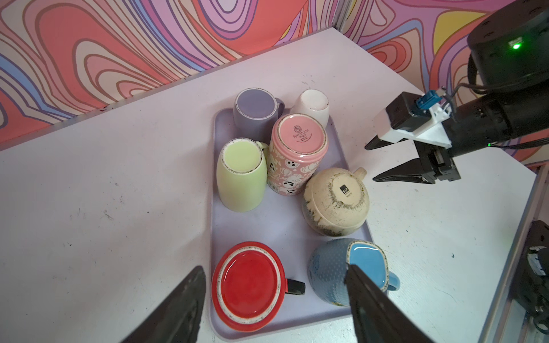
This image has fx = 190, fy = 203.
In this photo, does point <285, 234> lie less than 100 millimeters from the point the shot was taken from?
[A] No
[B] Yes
A
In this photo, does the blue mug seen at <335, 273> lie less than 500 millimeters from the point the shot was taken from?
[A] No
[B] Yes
B
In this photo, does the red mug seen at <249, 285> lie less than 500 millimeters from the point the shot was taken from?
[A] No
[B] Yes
B
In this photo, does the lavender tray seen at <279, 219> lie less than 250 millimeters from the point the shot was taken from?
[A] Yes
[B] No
B
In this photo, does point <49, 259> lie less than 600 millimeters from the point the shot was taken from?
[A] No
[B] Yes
B
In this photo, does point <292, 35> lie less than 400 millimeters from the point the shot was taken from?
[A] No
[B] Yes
A
